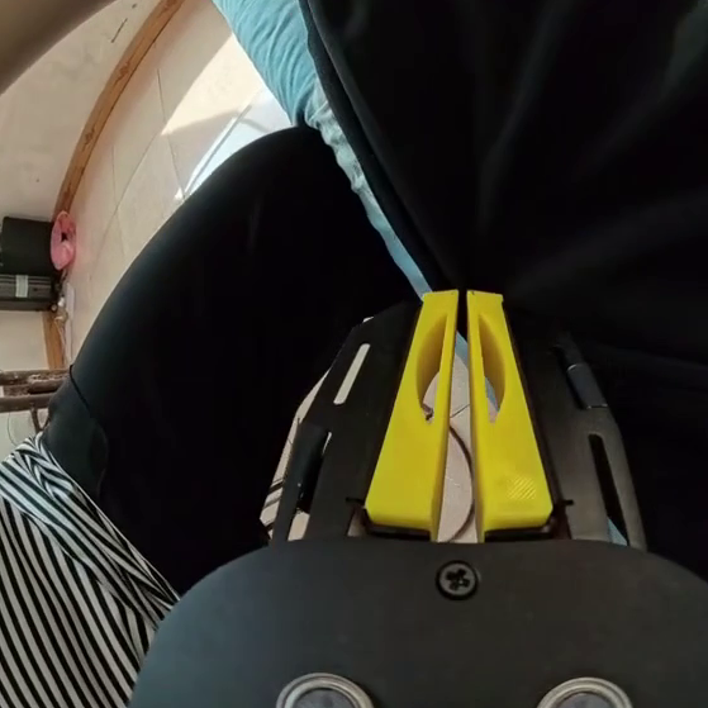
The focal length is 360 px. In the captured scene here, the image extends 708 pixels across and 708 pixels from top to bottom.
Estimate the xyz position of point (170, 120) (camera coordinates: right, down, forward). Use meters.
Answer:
(-1.150, -1.256, 1.691)

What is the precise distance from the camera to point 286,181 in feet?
0.888

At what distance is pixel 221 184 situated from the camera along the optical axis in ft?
0.880

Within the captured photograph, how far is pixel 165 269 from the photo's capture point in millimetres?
258

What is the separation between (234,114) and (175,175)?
0.518m

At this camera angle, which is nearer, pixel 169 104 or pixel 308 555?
pixel 308 555

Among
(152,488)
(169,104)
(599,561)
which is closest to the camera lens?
(599,561)

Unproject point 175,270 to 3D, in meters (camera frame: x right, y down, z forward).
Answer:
(-0.139, -0.058, 0.257)

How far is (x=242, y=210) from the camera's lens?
0.264 meters

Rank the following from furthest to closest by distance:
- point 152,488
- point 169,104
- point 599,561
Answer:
1. point 169,104
2. point 152,488
3. point 599,561

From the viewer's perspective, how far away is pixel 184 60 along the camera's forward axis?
162.7cm

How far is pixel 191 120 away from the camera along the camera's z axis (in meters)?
1.553

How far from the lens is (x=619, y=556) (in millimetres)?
42

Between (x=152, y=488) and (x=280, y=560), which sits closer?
(x=280, y=560)

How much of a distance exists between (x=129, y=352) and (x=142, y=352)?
1.2 centimetres

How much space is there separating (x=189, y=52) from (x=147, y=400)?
2422 mm

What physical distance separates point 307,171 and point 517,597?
0.304 meters

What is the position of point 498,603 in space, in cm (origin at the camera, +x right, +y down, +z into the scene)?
(1.9, 3.8, 4.3)

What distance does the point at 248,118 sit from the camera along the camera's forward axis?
1301 mm

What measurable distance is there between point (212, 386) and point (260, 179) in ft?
0.541

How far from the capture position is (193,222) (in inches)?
10.31

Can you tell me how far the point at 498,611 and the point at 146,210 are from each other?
2373mm

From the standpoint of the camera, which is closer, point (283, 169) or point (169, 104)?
point (283, 169)
